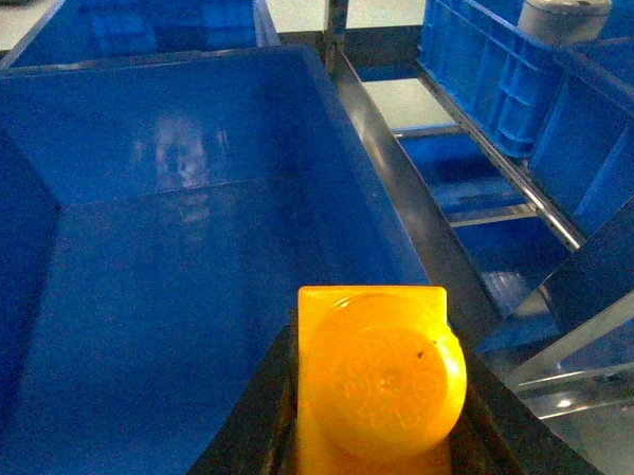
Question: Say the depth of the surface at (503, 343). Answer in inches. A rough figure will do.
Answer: 13 inches

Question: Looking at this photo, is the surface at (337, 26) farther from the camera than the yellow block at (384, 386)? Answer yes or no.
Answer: yes

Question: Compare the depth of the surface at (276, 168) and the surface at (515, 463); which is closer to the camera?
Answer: the surface at (515, 463)

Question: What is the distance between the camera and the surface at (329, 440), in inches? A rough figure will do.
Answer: 3 inches

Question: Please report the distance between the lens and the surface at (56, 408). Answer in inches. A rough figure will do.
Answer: 14 inches

